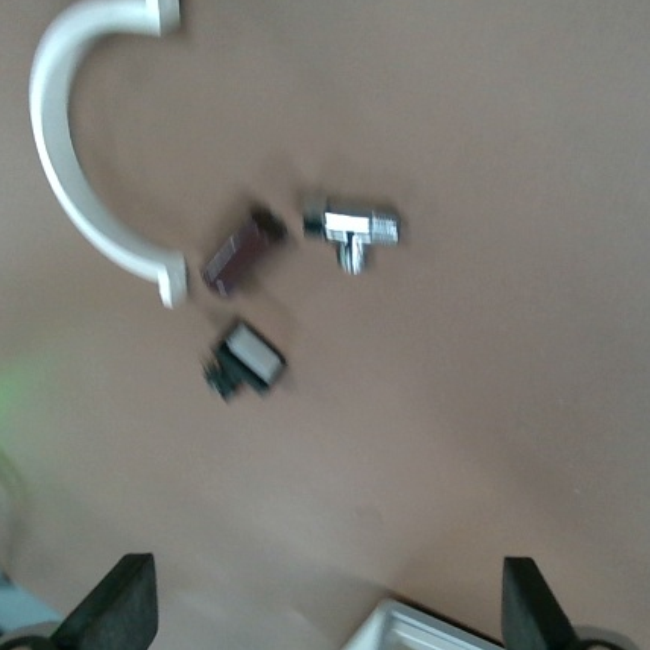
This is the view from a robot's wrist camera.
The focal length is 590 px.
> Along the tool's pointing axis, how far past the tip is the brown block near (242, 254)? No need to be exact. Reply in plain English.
Looks like 222 mm.
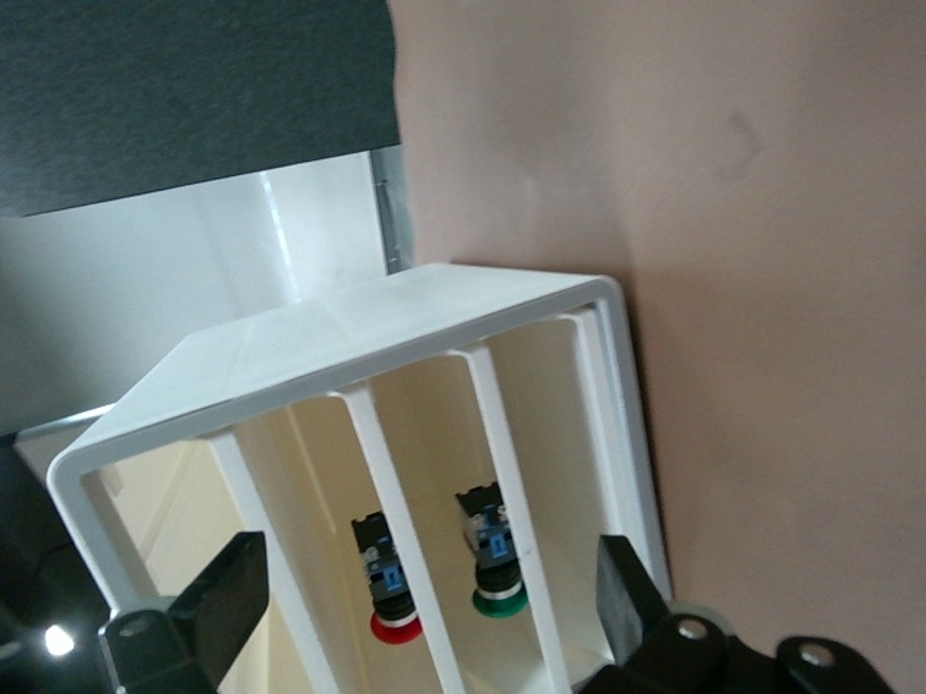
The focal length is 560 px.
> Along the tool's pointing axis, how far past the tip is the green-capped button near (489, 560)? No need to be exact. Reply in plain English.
Looks like 175 mm.
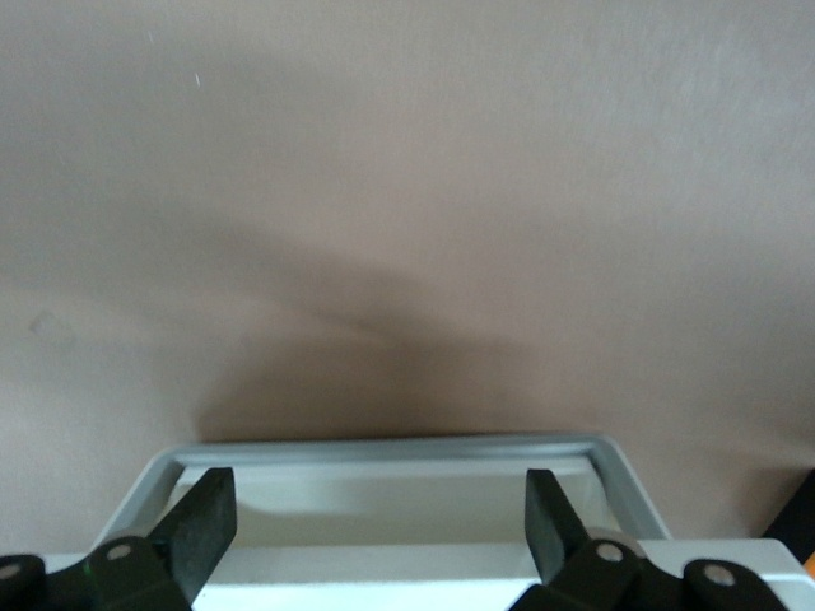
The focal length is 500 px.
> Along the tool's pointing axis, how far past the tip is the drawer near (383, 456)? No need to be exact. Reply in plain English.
Looks like 131 mm.
